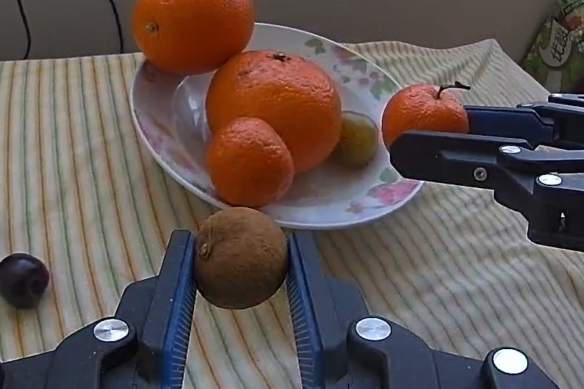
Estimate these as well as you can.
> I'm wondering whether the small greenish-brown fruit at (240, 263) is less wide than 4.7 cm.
yes
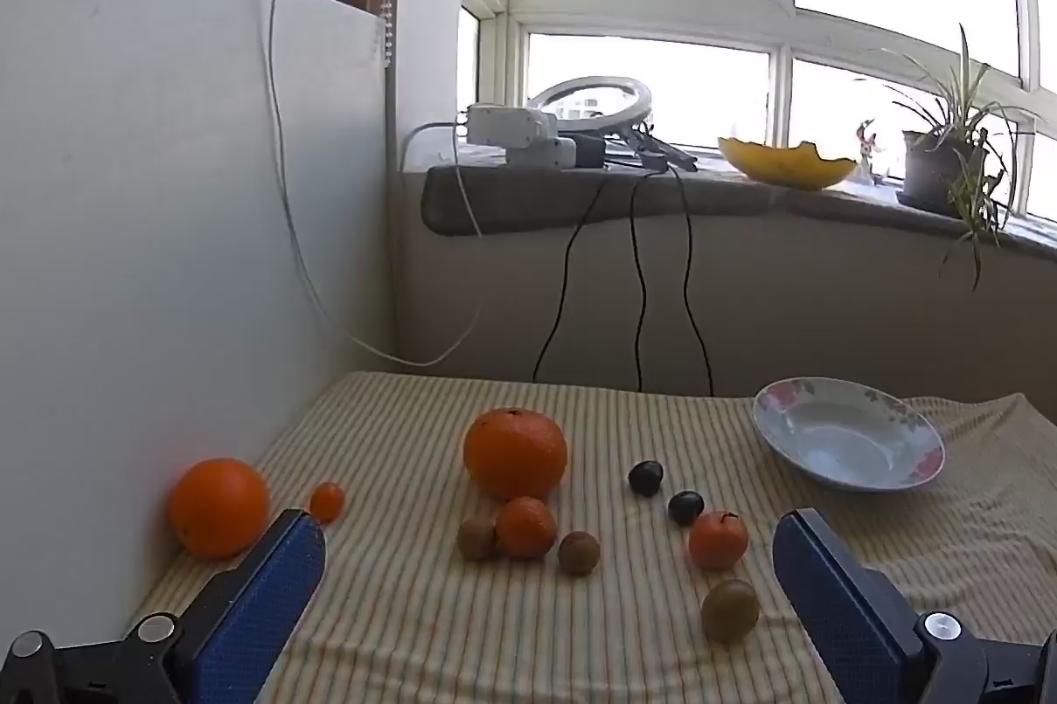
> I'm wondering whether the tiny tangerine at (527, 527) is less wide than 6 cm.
yes
